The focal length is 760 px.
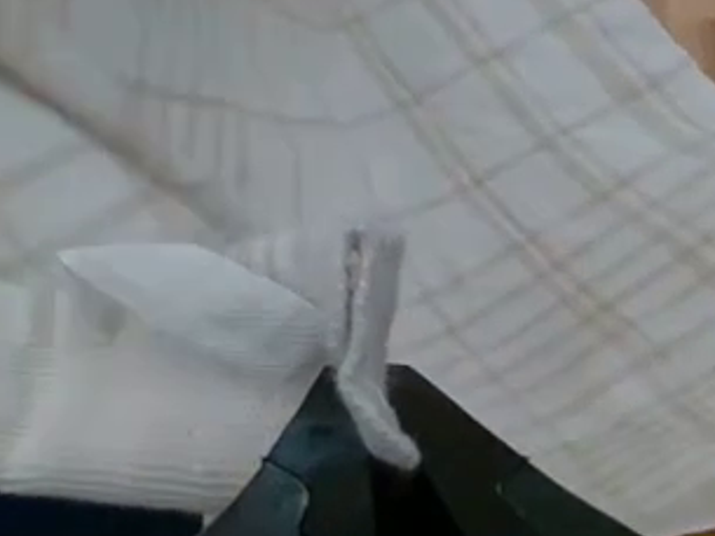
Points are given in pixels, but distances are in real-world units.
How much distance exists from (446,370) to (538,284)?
7.8 centimetres

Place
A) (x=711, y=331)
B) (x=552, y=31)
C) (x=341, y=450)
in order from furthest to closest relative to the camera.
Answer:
1. (x=552, y=31)
2. (x=711, y=331)
3. (x=341, y=450)

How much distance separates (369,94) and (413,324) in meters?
0.16

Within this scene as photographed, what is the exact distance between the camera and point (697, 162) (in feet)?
1.56

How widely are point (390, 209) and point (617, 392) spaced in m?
0.17

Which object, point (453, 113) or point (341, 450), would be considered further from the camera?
point (453, 113)

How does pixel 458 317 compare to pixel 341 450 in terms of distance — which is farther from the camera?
pixel 458 317

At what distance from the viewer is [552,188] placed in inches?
18.84

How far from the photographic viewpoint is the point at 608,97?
50.9 centimetres

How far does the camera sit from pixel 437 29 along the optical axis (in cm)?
53.2

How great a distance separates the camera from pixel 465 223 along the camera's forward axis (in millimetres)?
466

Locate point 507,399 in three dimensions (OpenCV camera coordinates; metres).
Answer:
(0.079, 0.070, 0.408)

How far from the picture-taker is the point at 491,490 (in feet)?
0.22

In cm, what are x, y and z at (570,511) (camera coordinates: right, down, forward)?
(1.8, 2.1, 6.5)

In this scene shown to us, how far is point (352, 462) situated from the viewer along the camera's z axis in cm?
7.3

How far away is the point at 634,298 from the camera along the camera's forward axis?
430mm

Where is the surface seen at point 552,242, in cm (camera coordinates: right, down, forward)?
(11.6, -1.5, 46.0)

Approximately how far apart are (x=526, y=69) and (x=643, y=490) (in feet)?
0.94

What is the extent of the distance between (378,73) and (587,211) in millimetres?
163

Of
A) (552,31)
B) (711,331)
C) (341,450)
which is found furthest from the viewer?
(552,31)

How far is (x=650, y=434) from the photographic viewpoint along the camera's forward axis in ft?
1.25

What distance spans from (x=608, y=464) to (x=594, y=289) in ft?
0.35
